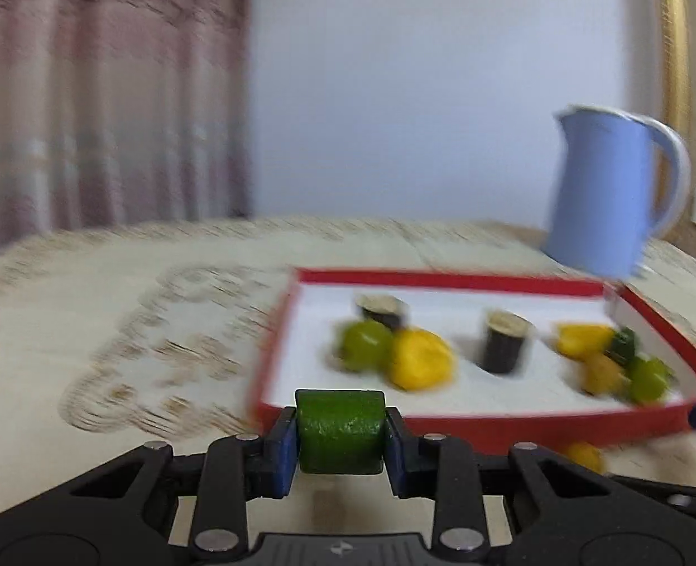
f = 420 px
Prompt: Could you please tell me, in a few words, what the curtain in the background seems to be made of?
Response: Fabric

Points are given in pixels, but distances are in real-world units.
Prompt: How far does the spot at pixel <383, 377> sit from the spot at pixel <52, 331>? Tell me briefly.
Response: It comes to 29.3 cm.

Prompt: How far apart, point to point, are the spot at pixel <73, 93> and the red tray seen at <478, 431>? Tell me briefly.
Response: That's roughly 106.2 cm.

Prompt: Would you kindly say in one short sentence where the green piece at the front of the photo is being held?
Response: The green piece is held between the two gripper fingers.

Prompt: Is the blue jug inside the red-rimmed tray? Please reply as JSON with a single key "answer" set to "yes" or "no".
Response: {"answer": "no"}

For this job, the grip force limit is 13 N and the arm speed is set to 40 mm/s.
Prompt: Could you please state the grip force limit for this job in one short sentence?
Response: The grip force limit for this job is 13 N.

